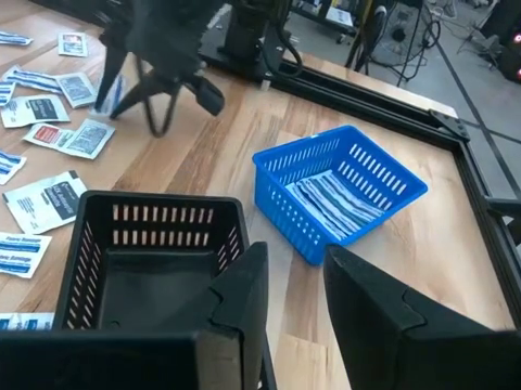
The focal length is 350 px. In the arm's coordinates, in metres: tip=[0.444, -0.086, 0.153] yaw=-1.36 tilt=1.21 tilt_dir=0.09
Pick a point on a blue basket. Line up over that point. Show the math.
Blue basket: pixel (338, 200)
Going straight down, the gripper lands: below the picture
Gap right in the picture ≈ 0.119 m
Gap up in the picture ≈ 0.214 m
Picture right, in the arm's axes = (cos(yaw), sin(yaw)) = (cos(-1.36), sin(-1.36)) = (0.209, -0.978)
Picture up, in the arm's axes = (-sin(yaw), cos(yaw)) = (0.978, 0.209)
Move = gap right × picture right + gap up × picture up = 0.119 × (0.209, -0.978) + 0.214 × (0.978, 0.209) = (0.234, -0.072) m
New position = tip + move = (0.444, -0.086) + (0.234, -0.072) = (0.678, -0.158) m
Length of the move = √(0.234² + (-0.072)²) = 0.245 m
Lined up to begin with (within 0.02 m)? 0.245 ≥ 0.02, so no
